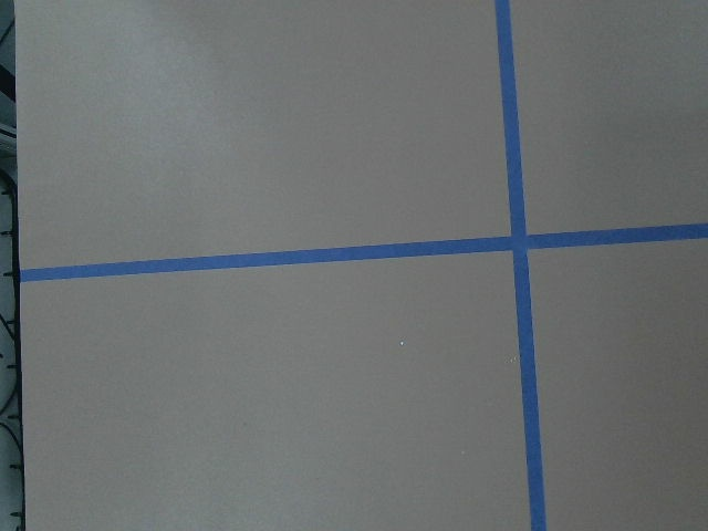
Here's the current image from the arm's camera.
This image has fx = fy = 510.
How far away from the viewer does the spot at (114, 455) sit, in millimetres? No need to be exact.
Answer: 418
How far away from the viewer does the spot at (685, 393) sit, in millimetres? No need to be exact.
Answer: 340
How far away from the viewer does the spot at (34, 160) sit, in millimetres? No need to be exact.
Answer: 440
How far away from the viewer does the spot at (593, 87) sit, in millimetres? No need to be exact.
Answer: 356
How far away from the viewer does the spot at (172, 89) sit, in millimetres? No need to be exact.
Answer: 418
How far away from the viewer does the spot at (53, 124) sit, in millimetres? No need to be exact.
Answer: 439
Is the spot at (216, 447) less than 210 mm away from where the picture was taken? Return a boolean.
Answer: False
